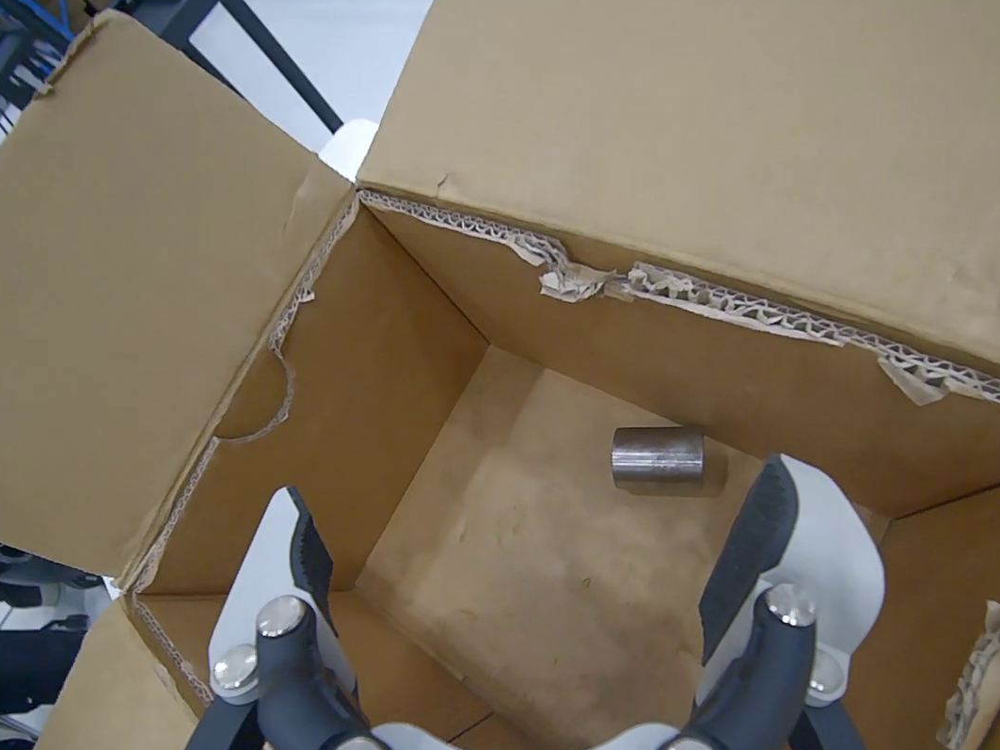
Q1. How far should the jaws open to grab the small metal cylinder?
(A) 8.0 centimeters
(B) 5.2 centimeters
(C) 3.4 centimeters
A1. B

Q2. For this image, determine the depth of the small metal cylinder.
(A) 53.0 centimeters
(B) 25.9 centimeters
A2. B

